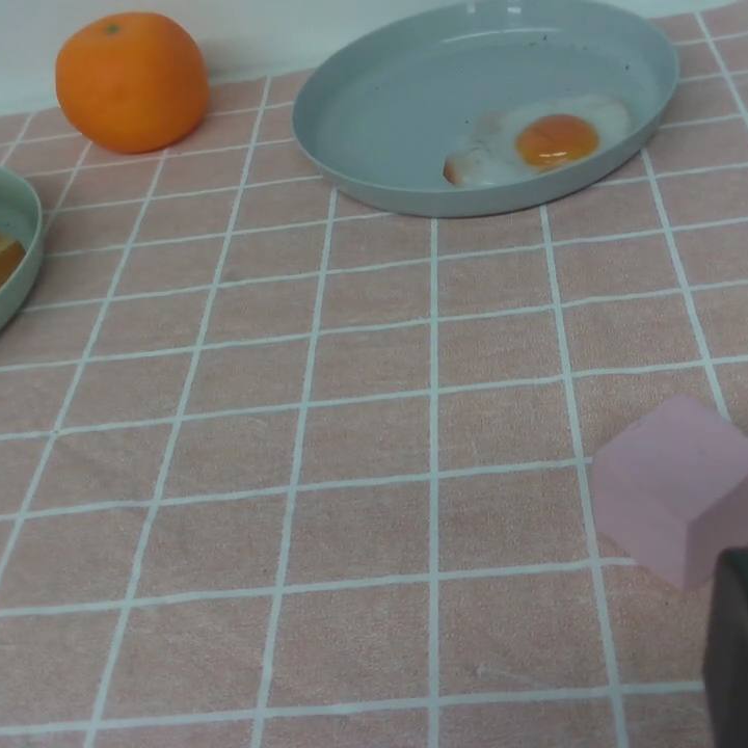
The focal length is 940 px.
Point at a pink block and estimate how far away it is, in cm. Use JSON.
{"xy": [679, 499], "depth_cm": 24.5}
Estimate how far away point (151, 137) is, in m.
0.491
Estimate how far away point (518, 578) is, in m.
0.276
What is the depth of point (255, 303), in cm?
39.3
